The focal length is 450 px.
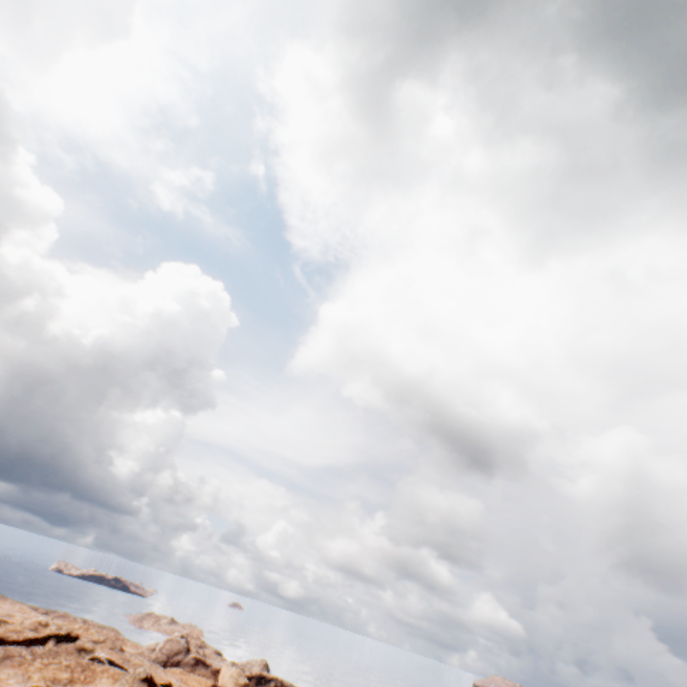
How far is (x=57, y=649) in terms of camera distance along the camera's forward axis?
55.5 m

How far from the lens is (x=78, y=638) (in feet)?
230

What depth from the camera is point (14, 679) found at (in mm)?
45512

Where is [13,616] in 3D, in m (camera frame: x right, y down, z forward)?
(-53.24, 44.09, 68.82)

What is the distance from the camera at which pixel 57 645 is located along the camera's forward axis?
6557cm

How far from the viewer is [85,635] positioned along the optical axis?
7142 centimetres

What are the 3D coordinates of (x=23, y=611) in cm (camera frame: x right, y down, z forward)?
(-5586, 4669, 7455)

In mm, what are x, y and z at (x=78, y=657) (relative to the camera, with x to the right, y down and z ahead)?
(-34738, 41173, 56120)

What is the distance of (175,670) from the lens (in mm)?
74933

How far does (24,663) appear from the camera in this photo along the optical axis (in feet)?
161

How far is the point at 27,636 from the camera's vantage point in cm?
6250

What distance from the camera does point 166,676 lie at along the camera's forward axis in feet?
236
